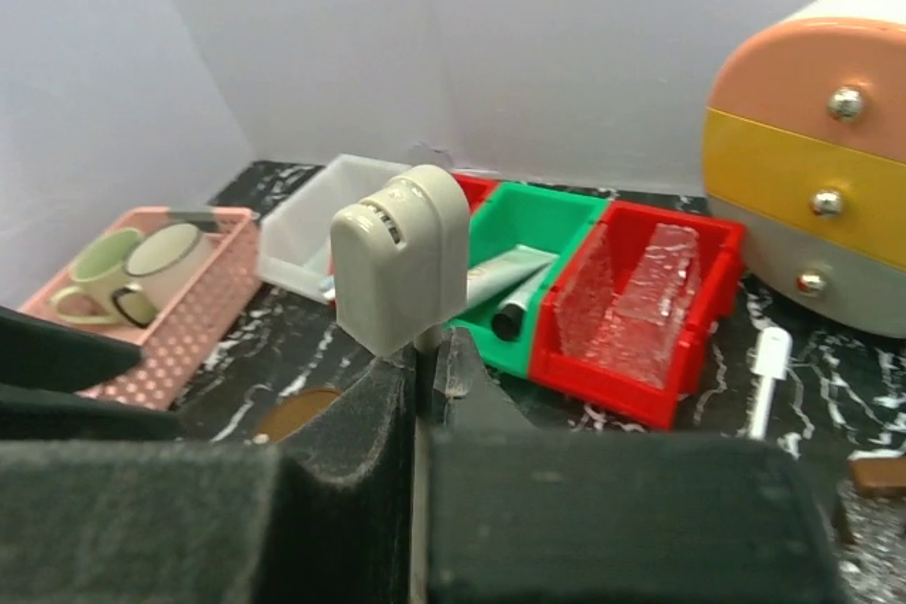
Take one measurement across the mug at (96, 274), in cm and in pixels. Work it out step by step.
True size ≈ 9.8 cm
Opposite edges: (91, 243), (105, 324)
Apparent size = √((105 − 91)² + (324 − 243)²) = 82 px
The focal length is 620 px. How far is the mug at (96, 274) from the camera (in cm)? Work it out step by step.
Depth = focal length × true size / apparent size = 620 × 9.8 / 82 = 74.1 cm
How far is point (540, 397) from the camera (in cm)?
52.4
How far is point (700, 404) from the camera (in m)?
0.481
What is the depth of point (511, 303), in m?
0.522
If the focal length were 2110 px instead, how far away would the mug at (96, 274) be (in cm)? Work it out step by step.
Depth = focal length × true size / apparent size = 2110 × 9.8 / 82 = 252.2 cm
